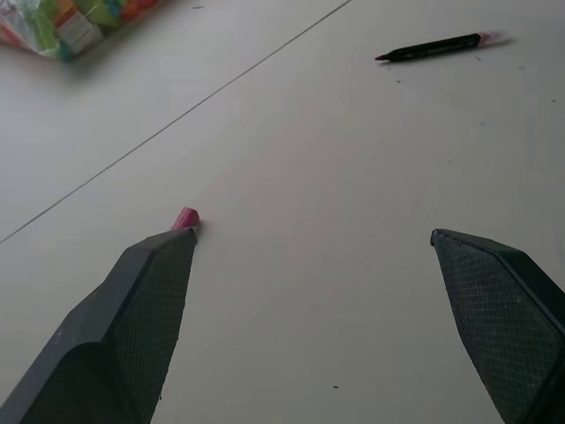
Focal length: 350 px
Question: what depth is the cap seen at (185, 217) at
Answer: around 20 centimetres

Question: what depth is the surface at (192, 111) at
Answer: around 26 centimetres

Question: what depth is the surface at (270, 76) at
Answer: around 28 centimetres

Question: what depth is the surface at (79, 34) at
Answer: around 32 centimetres

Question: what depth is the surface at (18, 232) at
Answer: around 21 centimetres

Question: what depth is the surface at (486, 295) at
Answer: around 8 centimetres

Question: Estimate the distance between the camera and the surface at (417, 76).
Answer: around 27 centimetres

